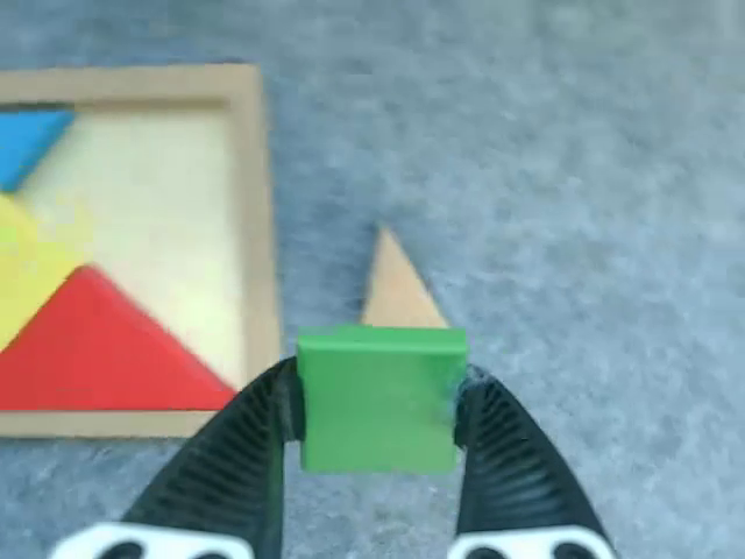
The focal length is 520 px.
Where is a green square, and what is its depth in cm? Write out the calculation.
Position in the image: (378, 409)
Endpoints: (303, 398), (456, 400)
Apparent span = √((456 − 303)² + (400 − 398)²) = 153 px
Real span ≈ 3.4 cm
Depth = focal length × real span / apparent span = 520 × 3.4 / 153 = 11.6 cm
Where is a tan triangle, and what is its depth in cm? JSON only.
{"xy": [397, 298], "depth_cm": 17.1}
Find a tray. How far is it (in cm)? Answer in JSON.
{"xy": [257, 211], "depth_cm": 17.0}
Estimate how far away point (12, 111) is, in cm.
16.6
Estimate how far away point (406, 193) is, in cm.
17.5
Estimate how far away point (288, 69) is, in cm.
17.1
